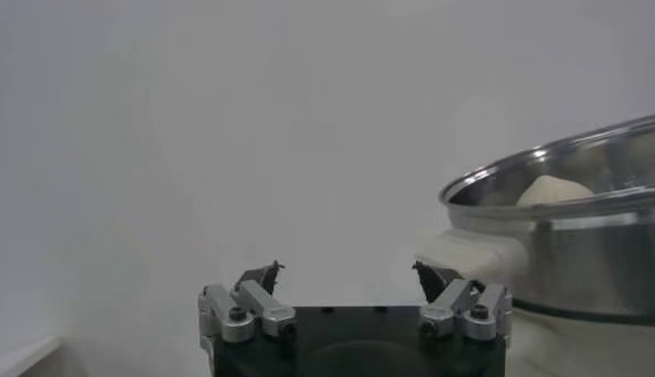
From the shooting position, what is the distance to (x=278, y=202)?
0.620 meters

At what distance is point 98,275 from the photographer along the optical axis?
1.980 feet

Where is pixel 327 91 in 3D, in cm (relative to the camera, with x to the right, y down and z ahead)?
(0.0, -16.0, 60.7)

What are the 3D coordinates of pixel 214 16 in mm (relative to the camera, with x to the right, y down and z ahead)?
(-181, -274, 578)

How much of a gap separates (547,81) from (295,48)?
0.442m

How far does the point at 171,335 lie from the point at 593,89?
85.3cm

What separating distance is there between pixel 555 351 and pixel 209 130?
1.756 feet

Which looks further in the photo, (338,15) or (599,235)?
(338,15)

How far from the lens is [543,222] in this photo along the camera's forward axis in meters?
0.217

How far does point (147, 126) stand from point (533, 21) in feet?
2.199

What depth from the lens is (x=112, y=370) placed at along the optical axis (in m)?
0.622

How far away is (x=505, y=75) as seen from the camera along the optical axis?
2.058ft

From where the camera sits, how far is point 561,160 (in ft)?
1.310

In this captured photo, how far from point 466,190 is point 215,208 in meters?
0.407

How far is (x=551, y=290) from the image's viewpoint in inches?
8.87

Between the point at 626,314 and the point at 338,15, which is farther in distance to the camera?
the point at 338,15

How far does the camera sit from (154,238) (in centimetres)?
60.7

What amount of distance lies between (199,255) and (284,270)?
0.145 metres

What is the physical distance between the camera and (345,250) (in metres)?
0.638

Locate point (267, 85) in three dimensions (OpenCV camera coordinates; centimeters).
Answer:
(-9.8, -16.9, 59.8)
